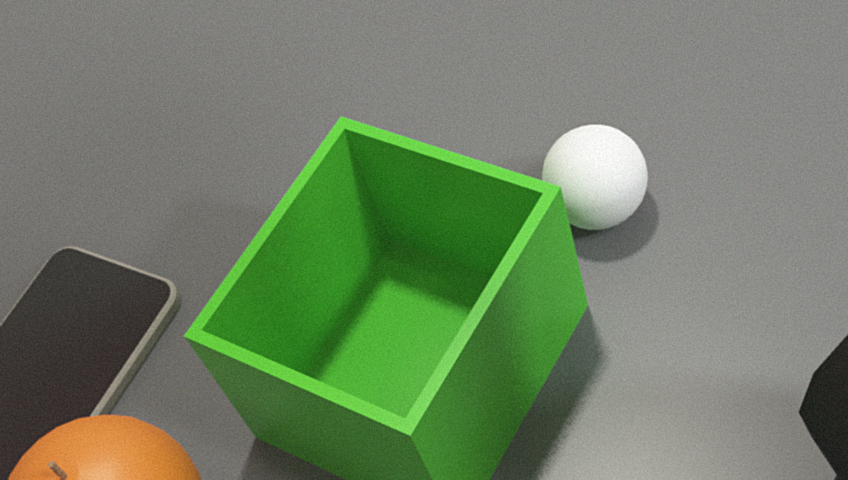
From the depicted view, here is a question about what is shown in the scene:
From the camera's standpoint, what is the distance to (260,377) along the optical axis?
0.468 m

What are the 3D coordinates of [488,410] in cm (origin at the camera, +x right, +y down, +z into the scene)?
(2.3, 6.1, 48.4)

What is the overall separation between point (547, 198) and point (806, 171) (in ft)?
0.455

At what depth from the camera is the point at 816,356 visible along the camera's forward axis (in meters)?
0.505

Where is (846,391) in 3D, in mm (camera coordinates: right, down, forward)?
(116, 41, 368)

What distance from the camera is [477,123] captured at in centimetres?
60.9

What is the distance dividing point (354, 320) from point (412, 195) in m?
0.062

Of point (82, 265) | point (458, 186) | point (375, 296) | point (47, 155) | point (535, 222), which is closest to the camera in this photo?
point (535, 222)

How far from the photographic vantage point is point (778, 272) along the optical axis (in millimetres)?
529

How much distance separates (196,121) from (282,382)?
22.6 centimetres

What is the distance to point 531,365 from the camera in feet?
1.663

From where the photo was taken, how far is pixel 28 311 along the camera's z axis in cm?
59.3

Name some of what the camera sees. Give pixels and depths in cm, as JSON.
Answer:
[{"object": "ball", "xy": [597, 175], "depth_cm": 52.8}]

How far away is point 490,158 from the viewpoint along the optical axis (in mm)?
595

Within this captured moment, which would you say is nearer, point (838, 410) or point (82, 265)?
point (838, 410)

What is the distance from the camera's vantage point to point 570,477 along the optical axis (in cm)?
49.9

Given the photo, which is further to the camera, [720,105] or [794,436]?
[720,105]

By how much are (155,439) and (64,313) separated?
0.412ft
